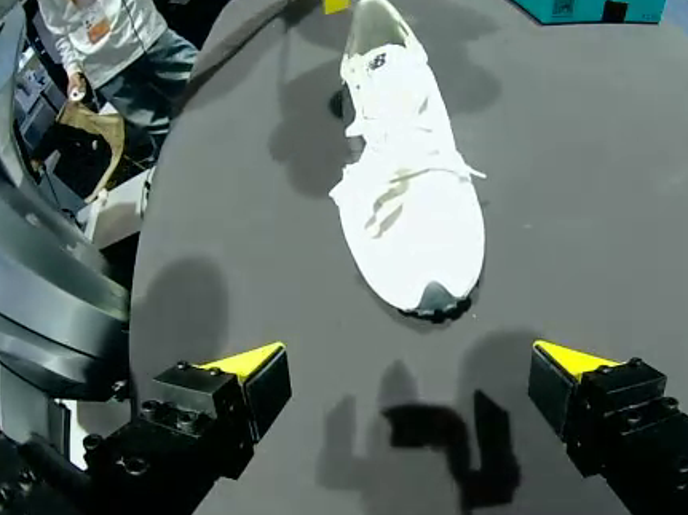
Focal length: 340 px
Give me the depth of the shoe seen at (403, 196). Give it in meters.
0.207 m
depth of the surface at (668, 278)
Give it in meters.
0.184 m
I want to know how far the surface at (481, 128) is from the camera. Give it in meters.
0.302 m
